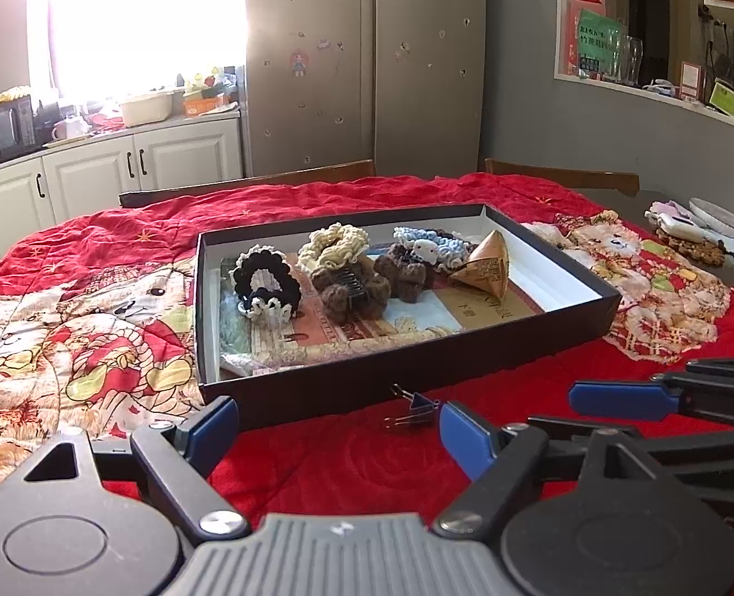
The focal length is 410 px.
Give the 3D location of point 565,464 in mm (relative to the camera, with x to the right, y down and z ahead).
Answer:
(50, 41, 88)

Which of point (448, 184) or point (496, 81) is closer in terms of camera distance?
point (448, 184)

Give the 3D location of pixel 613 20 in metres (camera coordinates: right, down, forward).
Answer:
(0.807, -0.888, 0.913)

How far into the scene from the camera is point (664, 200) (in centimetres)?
81.3

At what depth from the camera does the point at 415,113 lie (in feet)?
4.62

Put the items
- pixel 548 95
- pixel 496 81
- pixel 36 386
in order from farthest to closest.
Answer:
pixel 496 81 → pixel 548 95 → pixel 36 386

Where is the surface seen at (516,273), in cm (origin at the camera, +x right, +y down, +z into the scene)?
(14.8, -2.4, 38.6)

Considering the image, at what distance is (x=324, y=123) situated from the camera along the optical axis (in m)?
1.32

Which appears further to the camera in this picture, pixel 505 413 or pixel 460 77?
pixel 460 77

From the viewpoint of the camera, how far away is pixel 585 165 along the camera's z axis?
115.9 cm

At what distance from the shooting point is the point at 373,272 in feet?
1.06

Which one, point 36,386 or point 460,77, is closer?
point 36,386

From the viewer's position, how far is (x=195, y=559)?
4.7 cm

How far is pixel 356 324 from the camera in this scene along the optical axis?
12.08 inches

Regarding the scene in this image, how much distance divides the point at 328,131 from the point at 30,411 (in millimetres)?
1318

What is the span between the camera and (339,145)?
1382 mm

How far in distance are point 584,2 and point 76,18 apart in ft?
7.46

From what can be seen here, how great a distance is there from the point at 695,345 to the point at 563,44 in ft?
4.08

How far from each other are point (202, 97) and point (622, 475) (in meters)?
1.93

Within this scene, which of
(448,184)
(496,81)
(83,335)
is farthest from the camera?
(496,81)

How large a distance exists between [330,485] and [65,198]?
1.84m

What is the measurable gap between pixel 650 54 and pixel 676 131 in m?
0.38

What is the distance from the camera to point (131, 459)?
85mm
